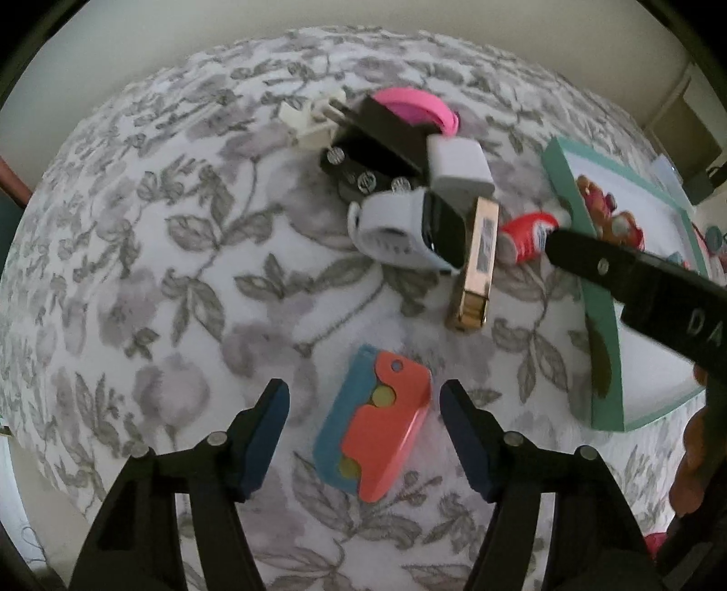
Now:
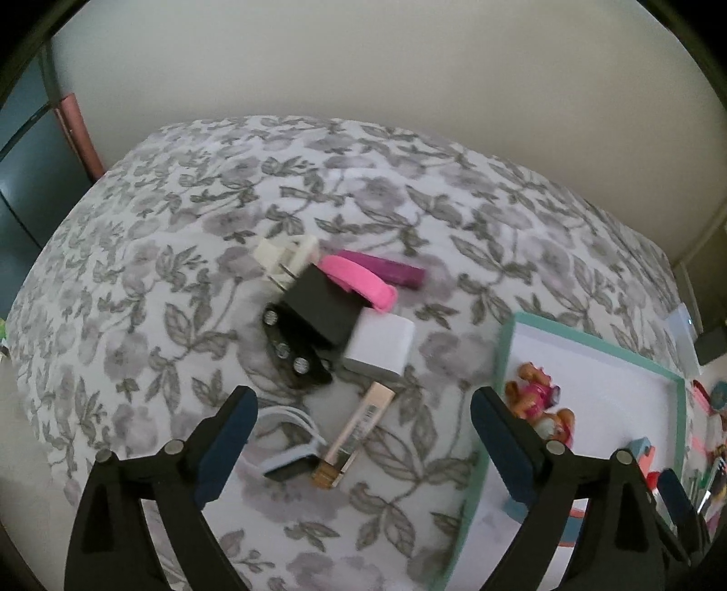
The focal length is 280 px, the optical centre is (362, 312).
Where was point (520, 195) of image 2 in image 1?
[499, 64]
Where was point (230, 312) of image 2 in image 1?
[259, 189]
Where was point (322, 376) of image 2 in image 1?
hidden
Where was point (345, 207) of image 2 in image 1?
[347, 79]
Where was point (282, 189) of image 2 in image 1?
[267, 82]
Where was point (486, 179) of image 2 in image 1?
[464, 53]
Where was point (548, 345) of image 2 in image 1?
[580, 170]
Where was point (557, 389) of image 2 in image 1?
[611, 195]
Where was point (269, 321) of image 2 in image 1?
[334, 160]
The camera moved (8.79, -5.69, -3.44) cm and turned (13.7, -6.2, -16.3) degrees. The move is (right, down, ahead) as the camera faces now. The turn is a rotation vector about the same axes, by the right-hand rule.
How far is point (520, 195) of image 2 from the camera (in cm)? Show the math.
Match in image 1: (499, 64)
Lens distortion: too large to triangulate
Depth ≈ 31.6 cm
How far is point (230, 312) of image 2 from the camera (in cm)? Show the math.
Match in image 1: (259, 189)
Lens distortion: too large to triangulate
Depth ≈ 23.1 cm
